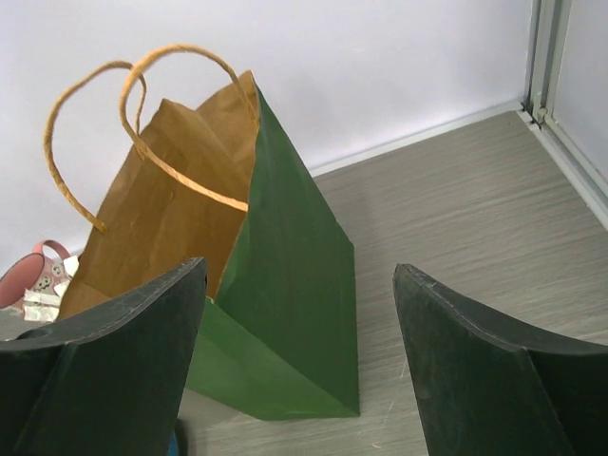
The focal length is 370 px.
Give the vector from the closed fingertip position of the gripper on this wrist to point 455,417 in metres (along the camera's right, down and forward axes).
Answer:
(0.039, 0.028, -0.059)

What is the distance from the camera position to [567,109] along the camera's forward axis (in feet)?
1.56

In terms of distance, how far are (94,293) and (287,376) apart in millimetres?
139

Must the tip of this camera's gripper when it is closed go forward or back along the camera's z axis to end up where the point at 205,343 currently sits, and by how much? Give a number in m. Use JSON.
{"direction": "forward", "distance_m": 0.080}

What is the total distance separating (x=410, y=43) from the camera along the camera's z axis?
0.49 meters

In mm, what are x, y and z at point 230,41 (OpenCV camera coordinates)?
(-96, -239, 473)

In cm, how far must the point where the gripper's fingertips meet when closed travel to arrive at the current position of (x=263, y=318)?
7.7

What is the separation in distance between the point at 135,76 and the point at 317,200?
0.23 m

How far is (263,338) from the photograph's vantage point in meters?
0.21

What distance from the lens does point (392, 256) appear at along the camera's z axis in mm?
463

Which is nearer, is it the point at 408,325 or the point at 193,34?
the point at 408,325

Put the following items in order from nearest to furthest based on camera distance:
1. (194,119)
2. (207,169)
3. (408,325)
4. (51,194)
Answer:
(408,325) → (194,119) → (207,169) → (51,194)

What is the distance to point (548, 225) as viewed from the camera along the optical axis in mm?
412

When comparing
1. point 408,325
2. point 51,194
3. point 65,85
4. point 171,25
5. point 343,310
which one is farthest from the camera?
point 51,194

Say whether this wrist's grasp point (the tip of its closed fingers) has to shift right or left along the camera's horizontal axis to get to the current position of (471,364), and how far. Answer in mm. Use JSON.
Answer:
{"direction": "right", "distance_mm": 39}

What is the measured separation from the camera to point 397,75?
1.716ft

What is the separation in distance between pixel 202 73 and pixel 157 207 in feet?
0.90

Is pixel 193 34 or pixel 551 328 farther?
pixel 193 34

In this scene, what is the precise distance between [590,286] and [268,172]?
339 mm

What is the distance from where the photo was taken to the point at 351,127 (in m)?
0.58

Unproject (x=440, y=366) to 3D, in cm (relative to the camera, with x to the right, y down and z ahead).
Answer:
(3.6, 3.7, 10.0)

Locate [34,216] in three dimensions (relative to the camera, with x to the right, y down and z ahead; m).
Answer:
(-0.496, -0.021, 0.674)

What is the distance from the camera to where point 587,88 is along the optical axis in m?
0.42

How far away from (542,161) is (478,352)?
0.48 metres

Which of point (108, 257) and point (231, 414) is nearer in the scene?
point (108, 257)

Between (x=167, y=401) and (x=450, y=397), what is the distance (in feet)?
0.26

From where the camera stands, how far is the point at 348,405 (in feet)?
1.12
